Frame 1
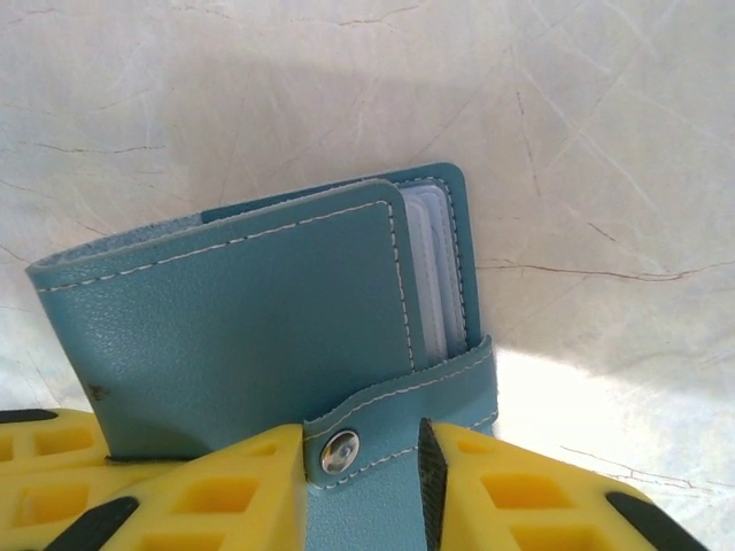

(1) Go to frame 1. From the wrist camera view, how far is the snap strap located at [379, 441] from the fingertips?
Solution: 0.5 cm
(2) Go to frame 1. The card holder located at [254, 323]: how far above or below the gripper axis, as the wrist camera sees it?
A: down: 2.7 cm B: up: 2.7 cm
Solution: B: up: 2.7 cm
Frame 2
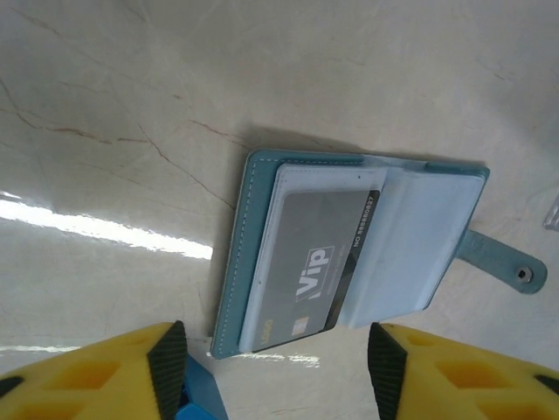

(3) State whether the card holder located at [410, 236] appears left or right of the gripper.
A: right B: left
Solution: A: right
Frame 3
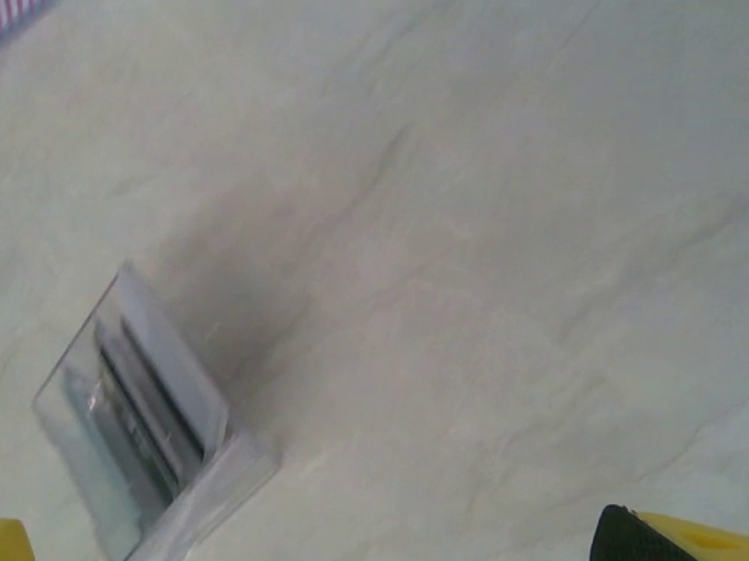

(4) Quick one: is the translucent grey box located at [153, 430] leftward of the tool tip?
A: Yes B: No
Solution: A: Yes
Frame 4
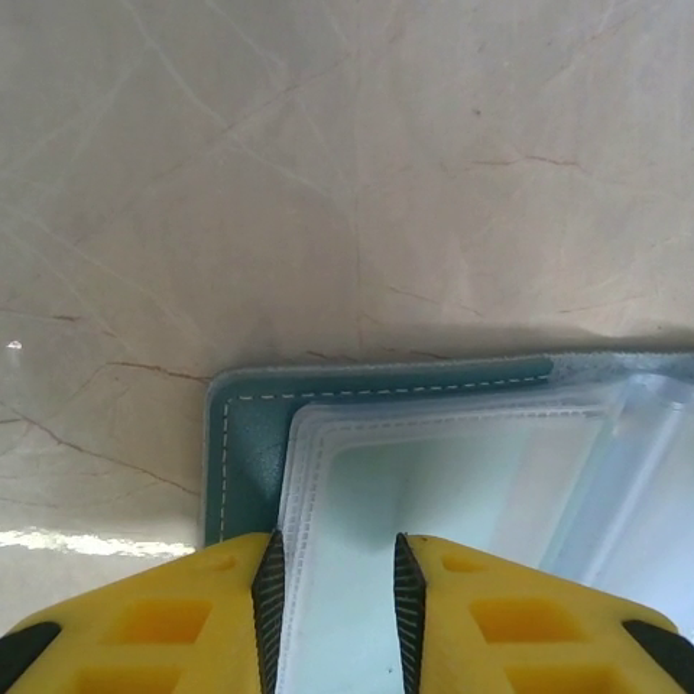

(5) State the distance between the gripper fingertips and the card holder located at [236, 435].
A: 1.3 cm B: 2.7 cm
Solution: B: 2.7 cm
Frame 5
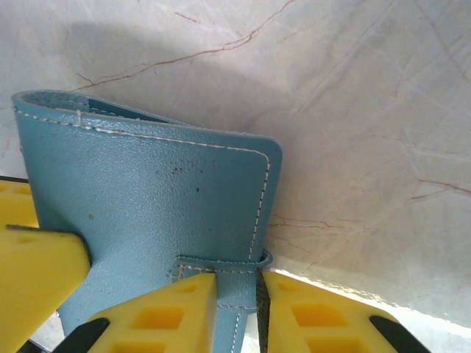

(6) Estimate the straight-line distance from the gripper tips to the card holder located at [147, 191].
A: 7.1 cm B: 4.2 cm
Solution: B: 4.2 cm
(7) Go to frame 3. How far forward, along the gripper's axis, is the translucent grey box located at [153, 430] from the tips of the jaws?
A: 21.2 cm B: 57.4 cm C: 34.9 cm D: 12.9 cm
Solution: D: 12.9 cm
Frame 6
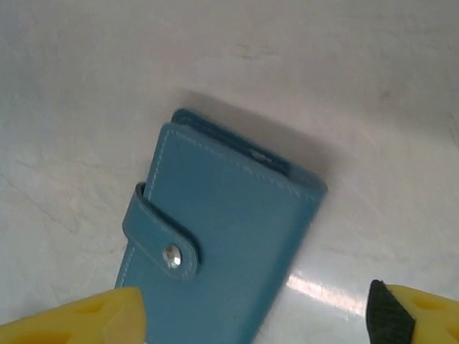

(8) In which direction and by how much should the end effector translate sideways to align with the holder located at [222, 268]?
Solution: left: 1.4 cm
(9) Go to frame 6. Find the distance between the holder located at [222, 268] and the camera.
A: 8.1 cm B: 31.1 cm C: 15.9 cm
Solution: C: 15.9 cm
